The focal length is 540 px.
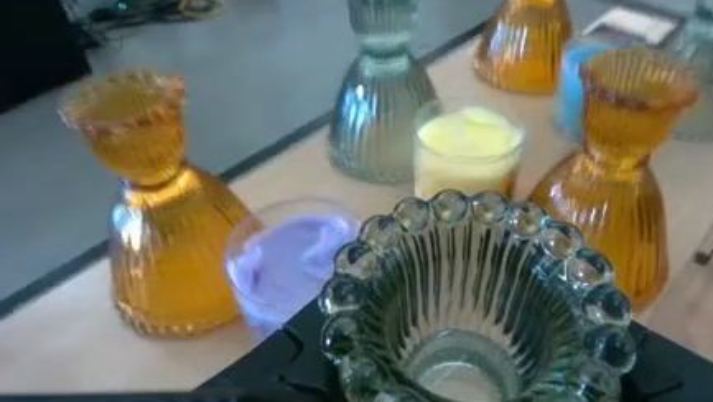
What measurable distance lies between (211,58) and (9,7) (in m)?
0.770

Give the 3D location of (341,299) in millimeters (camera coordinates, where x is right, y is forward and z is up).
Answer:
(-2, 83, -15)

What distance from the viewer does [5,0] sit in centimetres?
207.9

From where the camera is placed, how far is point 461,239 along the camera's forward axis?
0.093 m

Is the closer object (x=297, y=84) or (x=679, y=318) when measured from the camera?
(x=679, y=318)

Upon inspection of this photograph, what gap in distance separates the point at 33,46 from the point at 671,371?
261.5 centimetres

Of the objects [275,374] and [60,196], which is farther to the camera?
[60,196]

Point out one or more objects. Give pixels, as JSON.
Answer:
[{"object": "clear ribbed holder", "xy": [470, 310]}]

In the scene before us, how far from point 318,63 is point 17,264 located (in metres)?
1.400

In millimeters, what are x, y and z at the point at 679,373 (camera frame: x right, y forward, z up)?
(38, 60, -20)

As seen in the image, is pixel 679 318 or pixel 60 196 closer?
pixel 679 318

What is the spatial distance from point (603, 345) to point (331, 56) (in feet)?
8.267

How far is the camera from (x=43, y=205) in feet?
6.081

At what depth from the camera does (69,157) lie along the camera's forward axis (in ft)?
6.692

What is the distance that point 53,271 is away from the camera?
1630 mm

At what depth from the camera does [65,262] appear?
5.447 feet

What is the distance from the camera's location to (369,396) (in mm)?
71

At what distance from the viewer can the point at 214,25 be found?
9.099ft
